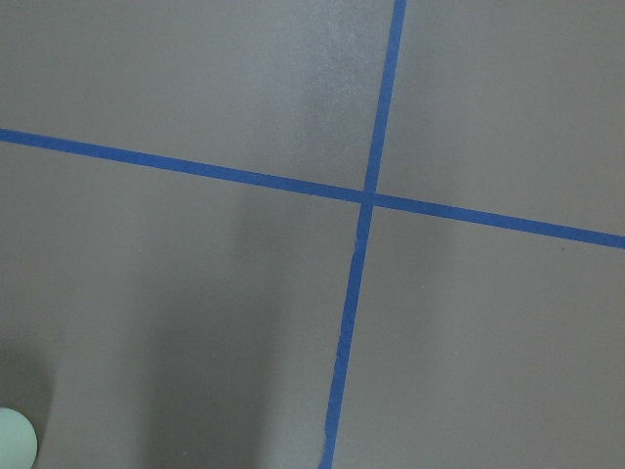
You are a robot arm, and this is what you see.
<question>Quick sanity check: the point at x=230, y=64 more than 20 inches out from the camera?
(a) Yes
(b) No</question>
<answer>(b)</answer>
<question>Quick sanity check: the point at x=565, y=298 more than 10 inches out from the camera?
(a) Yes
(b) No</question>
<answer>(a)</answer>
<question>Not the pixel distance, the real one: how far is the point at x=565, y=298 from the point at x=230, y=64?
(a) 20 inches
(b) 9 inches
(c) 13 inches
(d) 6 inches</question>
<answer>(c)</answer>
